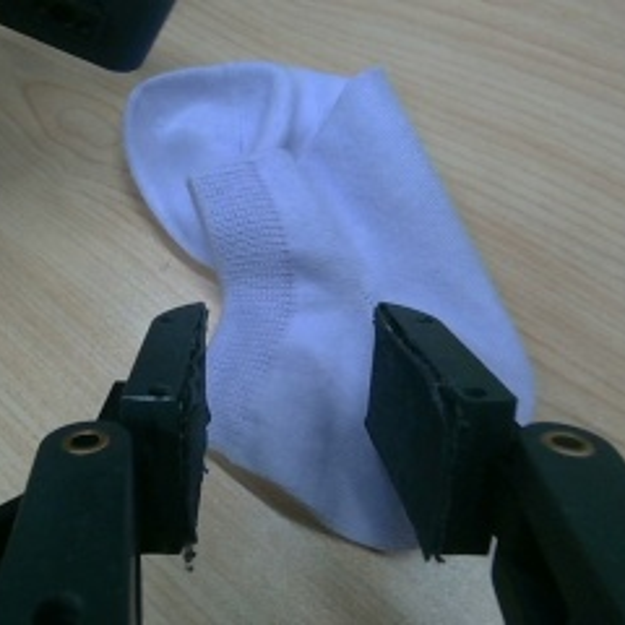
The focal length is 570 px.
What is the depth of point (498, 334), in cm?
11.1
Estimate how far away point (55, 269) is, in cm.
15.2
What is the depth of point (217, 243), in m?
0.134
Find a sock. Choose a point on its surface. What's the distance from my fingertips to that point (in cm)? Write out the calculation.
Where the fingertips would meet: pixel (286, 345), depth ≈ 11.2 cm
Sock: pixel (290, 186), depth ≈ 13.8 cm
Ahead = object depth − fingertip depth = 13.8 − 11.2 = 2.6 cm
Right of the fingertips ≈ 0.3 cm
Down from the fingertips ≈ -3.7 cm
Distance = √(ahead² + right² + down²) = √(2.6² + 0.3² + (-3.7)²) = 4.5 cm
